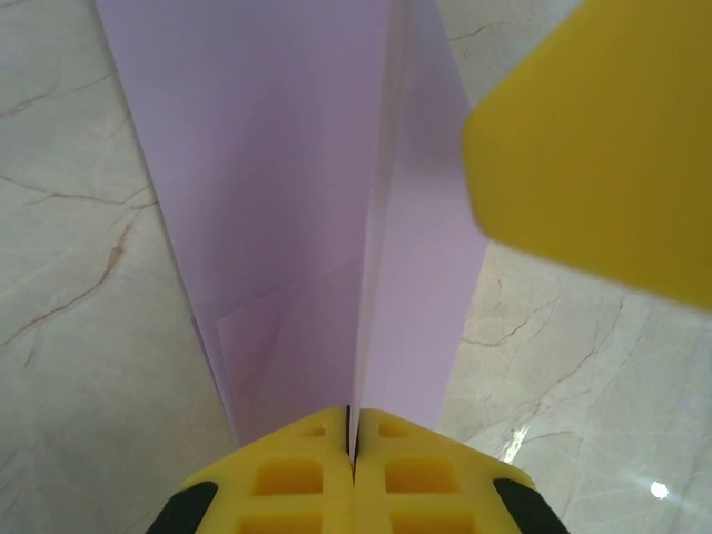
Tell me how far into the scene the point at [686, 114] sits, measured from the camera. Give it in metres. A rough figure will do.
0.03 m.
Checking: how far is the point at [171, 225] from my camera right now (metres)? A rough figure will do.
Its depth is about 0.09 m.
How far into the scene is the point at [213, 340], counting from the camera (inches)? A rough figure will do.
It's 4 in away.
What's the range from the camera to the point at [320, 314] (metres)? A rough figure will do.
About 0.11 m from the camera.
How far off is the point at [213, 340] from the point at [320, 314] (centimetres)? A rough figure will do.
Just about 3 cm.
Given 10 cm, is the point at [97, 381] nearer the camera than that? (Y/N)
Y
